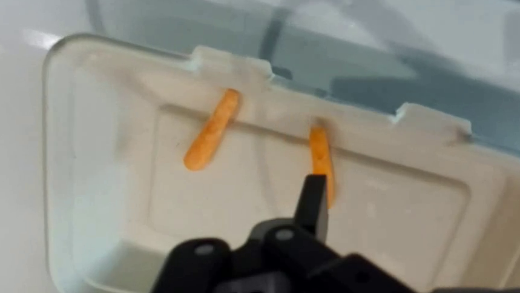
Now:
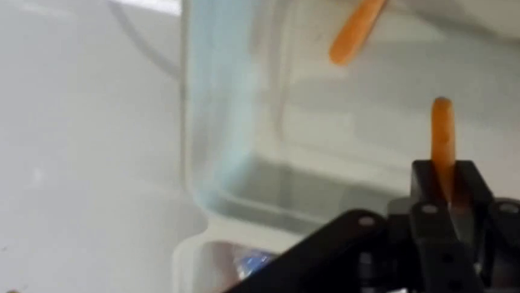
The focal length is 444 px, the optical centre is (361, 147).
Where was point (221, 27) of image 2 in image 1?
[83, 140]
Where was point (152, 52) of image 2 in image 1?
[31, 150]
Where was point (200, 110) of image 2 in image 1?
[62, 209]
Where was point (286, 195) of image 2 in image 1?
[152, 280]
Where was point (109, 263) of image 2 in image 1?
out of view
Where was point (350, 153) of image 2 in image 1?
hidden
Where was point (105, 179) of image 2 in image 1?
out of view
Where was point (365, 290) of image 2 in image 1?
on the gripper
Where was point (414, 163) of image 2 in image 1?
moved
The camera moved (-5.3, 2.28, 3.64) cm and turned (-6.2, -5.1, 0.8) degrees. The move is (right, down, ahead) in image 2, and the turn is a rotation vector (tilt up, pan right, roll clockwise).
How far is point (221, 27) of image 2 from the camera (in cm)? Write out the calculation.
In image 1: (83, 140)
Lens distortion: small
Without the rotation = (83, 140) rotated by (6.2, 5.1, -0.8) degrees = (133, 97)
Parallax in x = 133 - 221 = -88 px
Pixels from centre = 133 - 361 = -228 px
Depth = (focal length * move right - pixels from centre * move ahead) / parallax = (444 * (-5.3) - (-228) * 3.64) / (-88) = (-2353.2 - (-829.92)) / (-88) = -1523.28 / (-88) = 17.3 cm
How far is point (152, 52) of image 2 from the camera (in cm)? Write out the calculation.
In image 1: (31, 150)
Lens distortion: small
Without the rotation = (31, 150) rotated by (6.2, 5.1, -0.8) degrees = (87, 107)
Parallax in x = 87 - 152 = -65 px
Pixels from centre = 87 - 361 = -274 px
Depth = (focal length * move right - pixels from centre * move ahead) / parallax = (444 * (-5.3) - (-274) * 3.64) / (-65) = (-2353.2 - (-997.36)) / (-65) = -1355.84 / (-65) = 20.9 cm
